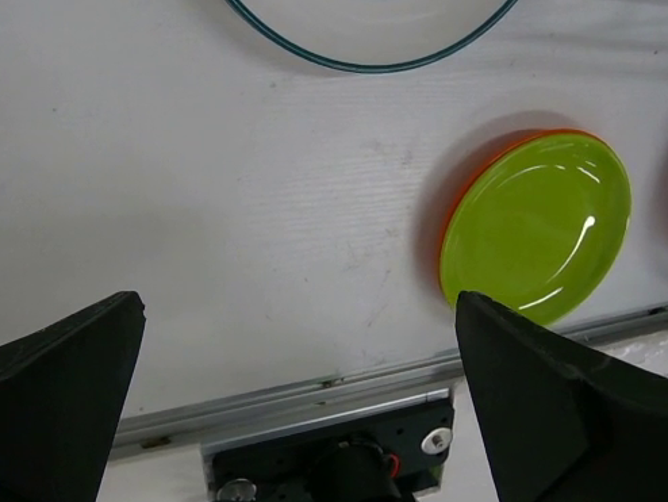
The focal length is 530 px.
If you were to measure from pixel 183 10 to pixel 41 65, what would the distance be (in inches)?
2.84

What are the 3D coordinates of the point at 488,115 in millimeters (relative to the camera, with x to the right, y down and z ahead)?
(97, -85, 333)

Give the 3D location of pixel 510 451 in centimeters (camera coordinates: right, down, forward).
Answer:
(3.7, 4.2, 11.2)

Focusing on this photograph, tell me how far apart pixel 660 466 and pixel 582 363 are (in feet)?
0.096

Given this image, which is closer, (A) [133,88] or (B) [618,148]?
(A) [133,88]

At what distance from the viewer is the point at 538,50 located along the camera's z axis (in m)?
0.324

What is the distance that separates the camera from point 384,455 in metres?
0.439

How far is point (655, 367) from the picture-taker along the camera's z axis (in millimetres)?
514

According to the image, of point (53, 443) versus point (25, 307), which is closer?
point (53, 443)

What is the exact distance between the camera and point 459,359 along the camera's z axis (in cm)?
42.6

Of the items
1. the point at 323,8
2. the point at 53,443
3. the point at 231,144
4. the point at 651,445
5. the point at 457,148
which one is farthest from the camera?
the point at 457,148

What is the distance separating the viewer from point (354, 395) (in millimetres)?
409

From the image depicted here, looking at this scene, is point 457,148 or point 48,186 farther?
point 457,148

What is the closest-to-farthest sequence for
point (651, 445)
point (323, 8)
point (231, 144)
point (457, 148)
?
point (651, 445), point (323, 8), point (231, 144), point (457, 148)

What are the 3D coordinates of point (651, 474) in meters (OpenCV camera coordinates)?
(0.039, 0.027, 0.065)

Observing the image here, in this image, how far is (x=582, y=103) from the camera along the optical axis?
35.2 centimetres

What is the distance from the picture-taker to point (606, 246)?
393mm

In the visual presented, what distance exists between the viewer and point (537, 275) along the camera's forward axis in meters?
0.394

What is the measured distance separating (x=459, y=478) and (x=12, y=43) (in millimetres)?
480

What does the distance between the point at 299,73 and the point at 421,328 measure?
20.7 cm

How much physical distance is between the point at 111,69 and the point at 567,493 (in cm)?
25.6

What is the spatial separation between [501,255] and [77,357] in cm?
31.6

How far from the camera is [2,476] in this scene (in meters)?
0.084
